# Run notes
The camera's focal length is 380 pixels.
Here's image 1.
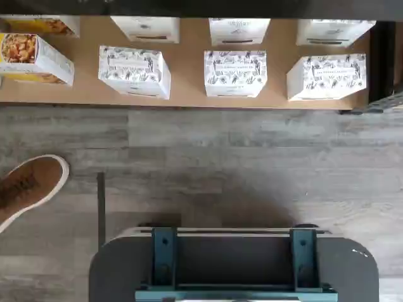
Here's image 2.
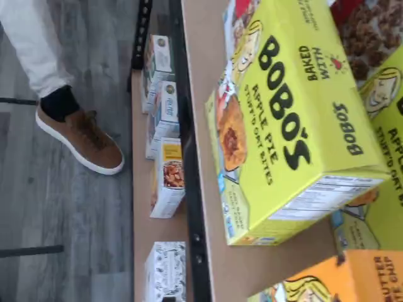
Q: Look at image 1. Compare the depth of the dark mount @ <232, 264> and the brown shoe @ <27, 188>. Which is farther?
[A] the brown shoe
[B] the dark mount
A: A
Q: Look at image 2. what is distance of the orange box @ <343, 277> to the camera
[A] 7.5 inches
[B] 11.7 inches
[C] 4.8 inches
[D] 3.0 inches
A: A
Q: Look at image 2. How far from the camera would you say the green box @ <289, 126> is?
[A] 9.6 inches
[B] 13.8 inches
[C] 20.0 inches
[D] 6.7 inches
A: A
